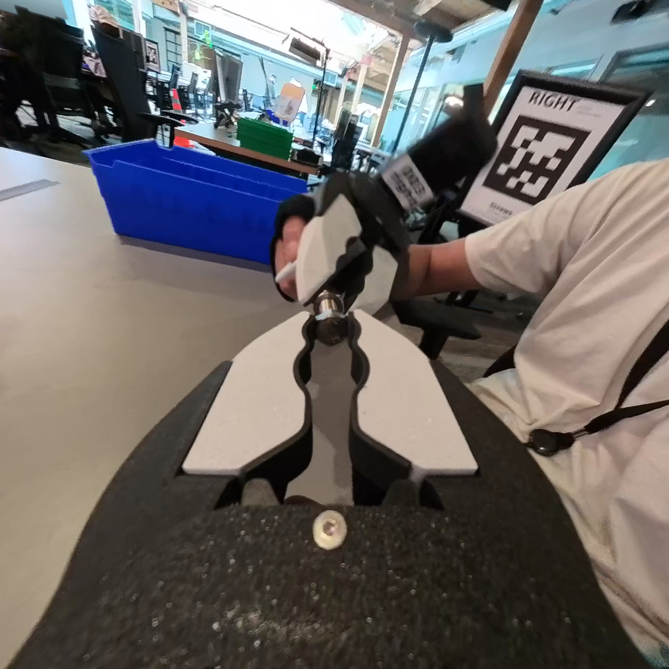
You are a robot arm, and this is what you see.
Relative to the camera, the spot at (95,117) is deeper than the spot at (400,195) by 8.8 feet.
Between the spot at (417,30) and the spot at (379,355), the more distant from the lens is the spot at (417,30).
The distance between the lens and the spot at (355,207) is 0.7 feet.
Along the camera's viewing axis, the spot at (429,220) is 9.8 feet out.
